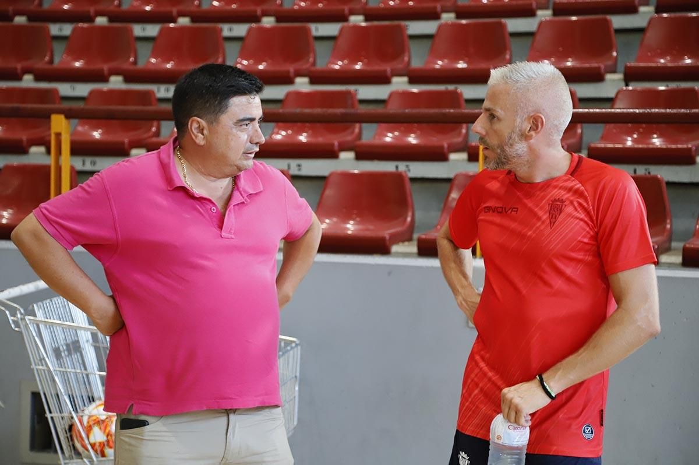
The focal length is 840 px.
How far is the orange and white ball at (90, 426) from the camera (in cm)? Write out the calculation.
Opposite edges: (96, 401), (96, 459)
Real size ≈ 18.0 cm
Apparent size = 459 - 401 = 58 px
Depth = focal length × real size / apparent size = 840 × 18.0 / 58 = 260.7 cm
